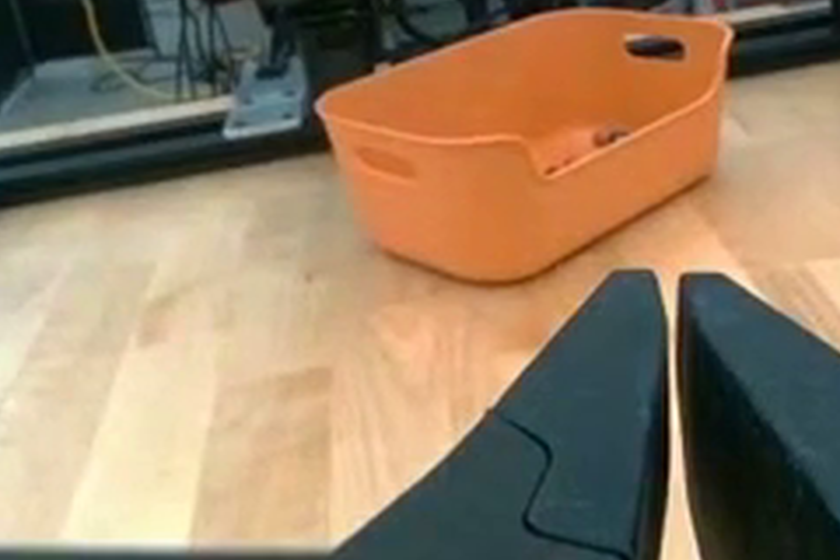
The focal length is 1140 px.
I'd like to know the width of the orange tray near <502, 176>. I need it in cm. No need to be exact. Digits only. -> 21
